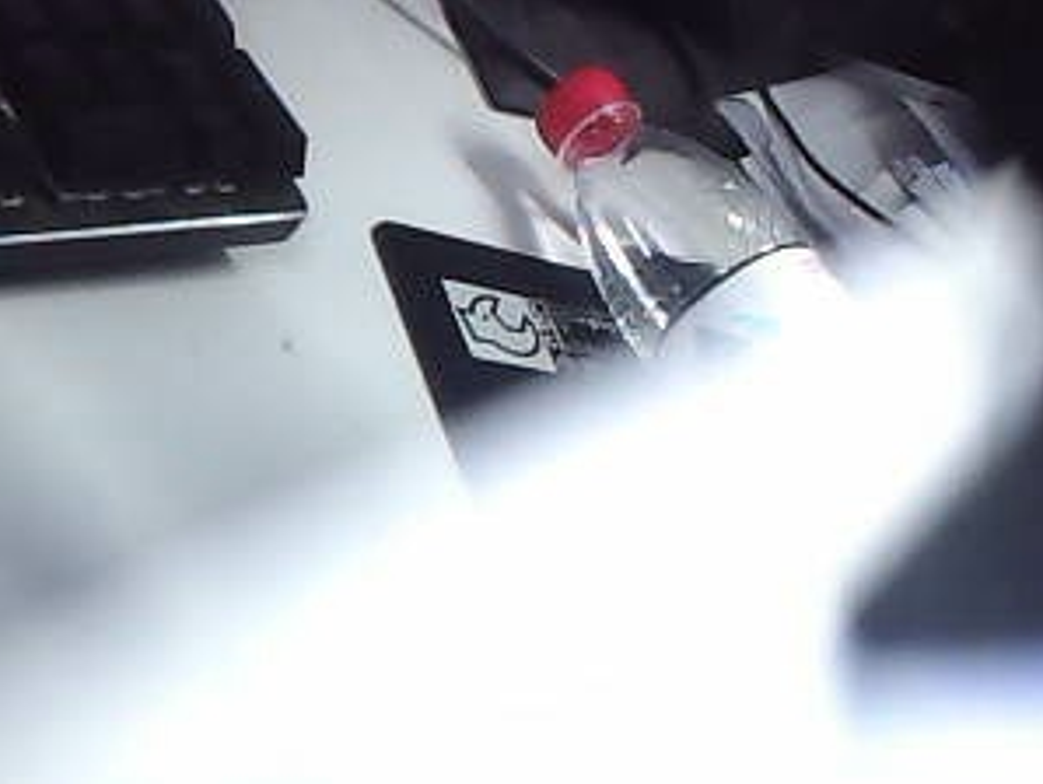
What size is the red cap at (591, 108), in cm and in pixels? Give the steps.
True size ≈ 3.1 cm
Endpoints: (543, 141), (625, 86)
Apparent size = √((625 − 543)² + (141 − 86)²) = 99 px
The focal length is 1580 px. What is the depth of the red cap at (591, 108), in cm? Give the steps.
Depth = focal length × true size ÷ apparent size = 1580 × 3.1 ÷ 99 = 49.5 cm
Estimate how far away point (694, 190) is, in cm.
56.7
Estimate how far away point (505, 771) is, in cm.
36.8
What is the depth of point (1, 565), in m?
0.330
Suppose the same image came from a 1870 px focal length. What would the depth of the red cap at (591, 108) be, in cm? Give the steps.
Depth = focal length × true size ÷ apparent size = 1870 × 3.1 ÷ 99 = 58.6 cm
